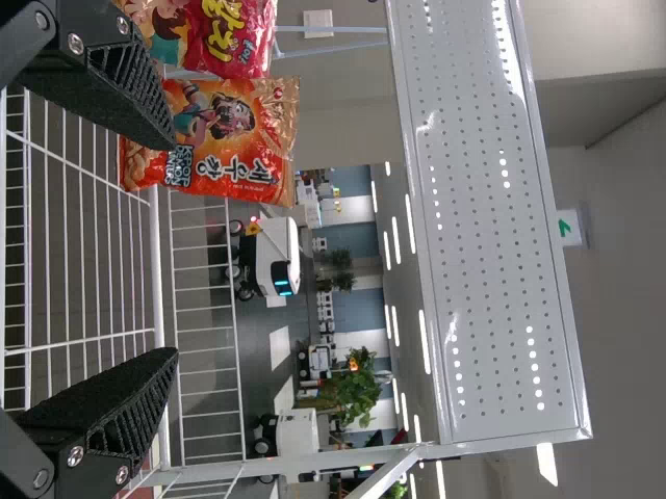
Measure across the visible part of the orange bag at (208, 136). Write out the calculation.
Actual span ~ 13.9 cm
Edge pixels: (205, 194), (211, 80)
Apparent span = sqrt((211 - 205)**2 + (194 - 80)**2) = 114 px
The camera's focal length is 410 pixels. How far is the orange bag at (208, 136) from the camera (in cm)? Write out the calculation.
Distance from the camera = focal length * actual span / apparent span = 410 * 13.9 / 114 = 50.0 cm
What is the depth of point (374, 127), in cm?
189.0
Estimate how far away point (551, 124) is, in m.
2.000
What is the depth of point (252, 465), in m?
0.494
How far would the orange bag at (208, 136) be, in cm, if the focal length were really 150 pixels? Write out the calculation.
Distance from the camera = focal length * actual span / apparent span = 150 * 13.9 / 114 = 18.3 cm
